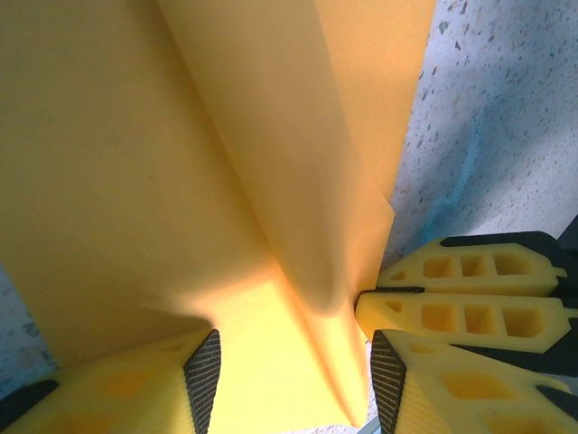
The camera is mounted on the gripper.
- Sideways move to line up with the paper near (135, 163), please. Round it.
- 1 inch to the left.
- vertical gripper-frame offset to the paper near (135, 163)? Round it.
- Around 2 inches up, I think.
